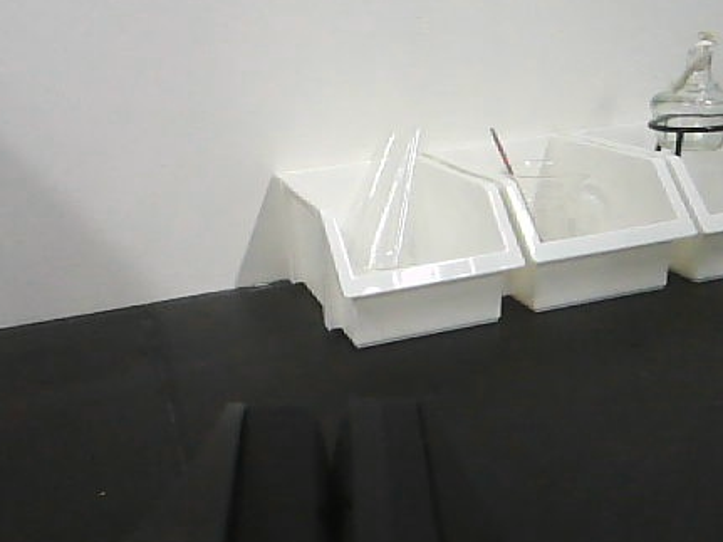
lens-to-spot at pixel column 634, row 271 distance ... 0.722 m
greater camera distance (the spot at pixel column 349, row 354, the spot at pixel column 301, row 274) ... the spot at pixel column 301, row 274
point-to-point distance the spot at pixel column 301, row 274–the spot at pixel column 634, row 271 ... 0.306 m
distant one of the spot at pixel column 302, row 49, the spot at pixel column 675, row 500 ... the spot at pixel column 302, row 49
